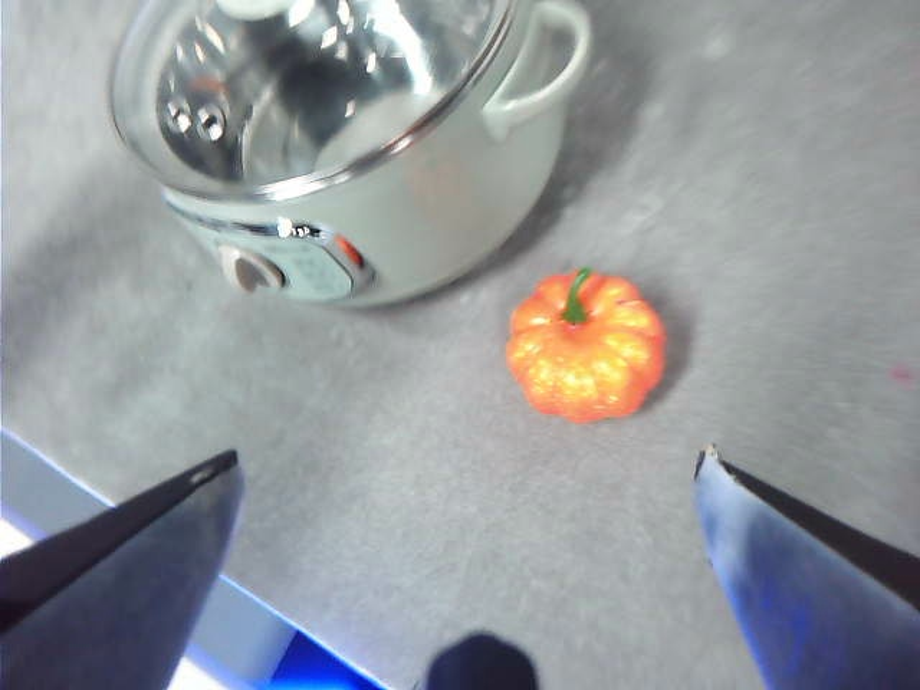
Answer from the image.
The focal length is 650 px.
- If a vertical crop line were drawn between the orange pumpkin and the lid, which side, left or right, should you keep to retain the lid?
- Left.
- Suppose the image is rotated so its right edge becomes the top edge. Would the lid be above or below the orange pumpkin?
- Below.
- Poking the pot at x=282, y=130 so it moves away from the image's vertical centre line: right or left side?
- Right.
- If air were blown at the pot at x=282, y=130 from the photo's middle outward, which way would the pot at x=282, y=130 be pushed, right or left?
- Left.
